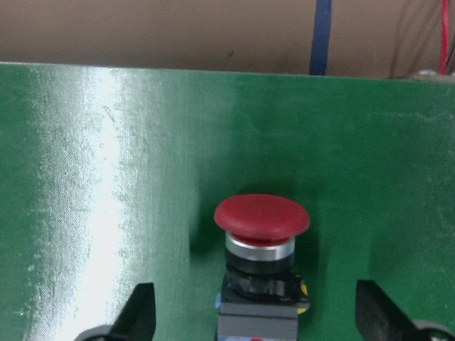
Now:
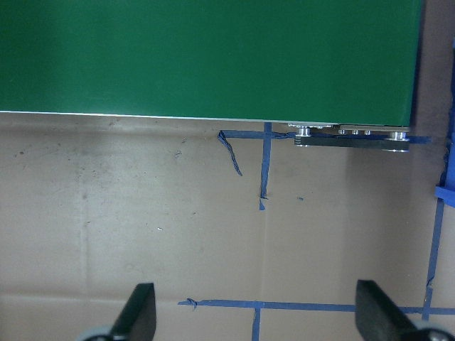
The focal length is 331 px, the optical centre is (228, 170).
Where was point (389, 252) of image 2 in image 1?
out of view
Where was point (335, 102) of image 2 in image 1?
out of view
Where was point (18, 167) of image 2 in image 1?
out of view
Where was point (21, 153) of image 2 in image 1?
out of view
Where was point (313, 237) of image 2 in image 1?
out of view
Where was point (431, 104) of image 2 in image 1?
out of view
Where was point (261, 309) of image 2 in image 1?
out of view
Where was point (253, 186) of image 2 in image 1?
out of view
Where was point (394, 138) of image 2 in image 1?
out of view
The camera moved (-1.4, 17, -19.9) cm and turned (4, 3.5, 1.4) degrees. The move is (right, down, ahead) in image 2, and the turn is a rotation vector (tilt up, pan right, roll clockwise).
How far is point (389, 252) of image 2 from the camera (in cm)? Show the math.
Match in image 1: out of view, so can't triangulate
Depth ≈ 45.7 cm
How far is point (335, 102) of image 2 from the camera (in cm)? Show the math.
Match in image 1: out of view, so can't triangulate
Depth ≈ 36.2 cm
